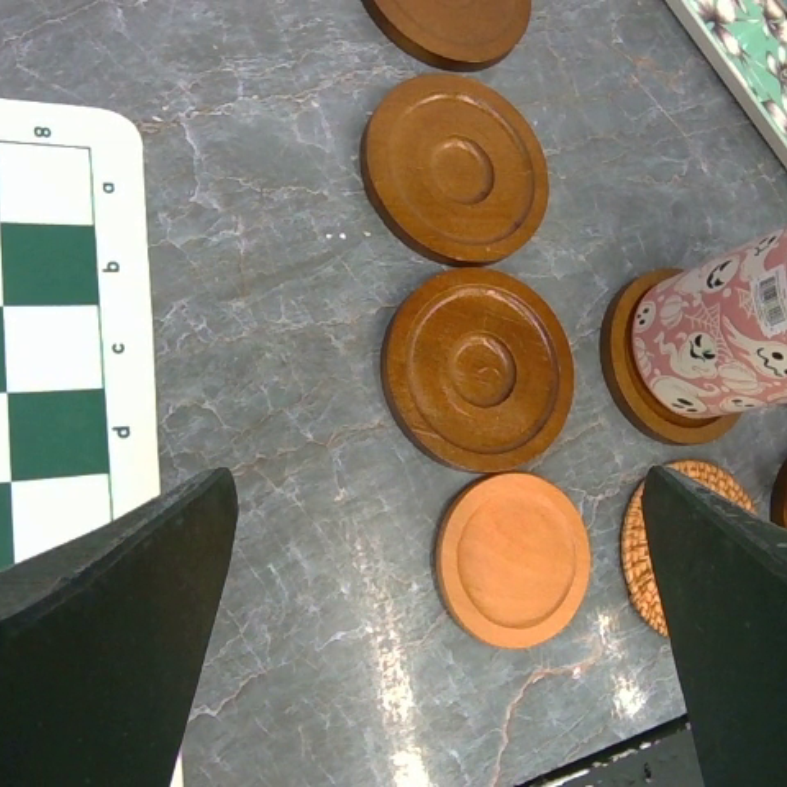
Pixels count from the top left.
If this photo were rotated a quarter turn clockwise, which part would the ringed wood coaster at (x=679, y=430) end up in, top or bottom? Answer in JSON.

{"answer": "bottom"}

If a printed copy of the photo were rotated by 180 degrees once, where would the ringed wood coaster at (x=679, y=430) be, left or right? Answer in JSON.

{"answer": "left"}

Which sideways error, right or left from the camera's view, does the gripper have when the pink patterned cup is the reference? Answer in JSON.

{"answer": "left"}

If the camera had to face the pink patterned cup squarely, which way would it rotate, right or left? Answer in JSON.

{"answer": "right"}

